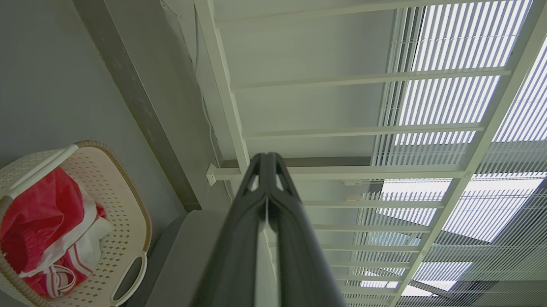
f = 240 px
* **depth at the laundry basket @ (116,194):** 48.0 cm.
* **the point at (472,72) observed depth:** 67.8 cm.
* **closest to lens, the point at (160,159) or the point at (325,216):** The point at (160,159).
